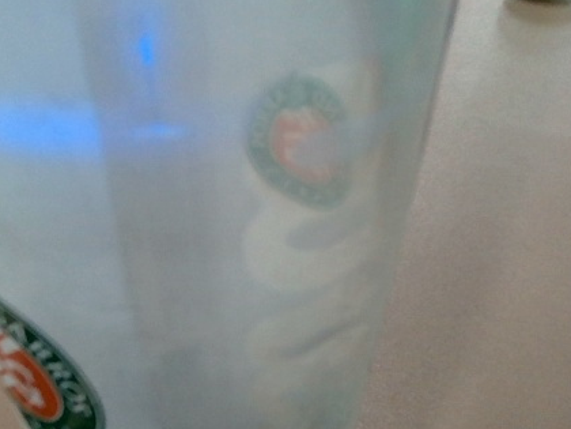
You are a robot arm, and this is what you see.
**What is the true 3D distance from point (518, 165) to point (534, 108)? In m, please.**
about 0.072m

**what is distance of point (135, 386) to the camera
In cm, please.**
about 7.1cm

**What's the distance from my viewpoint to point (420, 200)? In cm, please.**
about 28.4cm

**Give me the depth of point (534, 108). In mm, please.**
about 365mm

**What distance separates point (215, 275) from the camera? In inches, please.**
about 2.6in

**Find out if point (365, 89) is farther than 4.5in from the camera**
nope

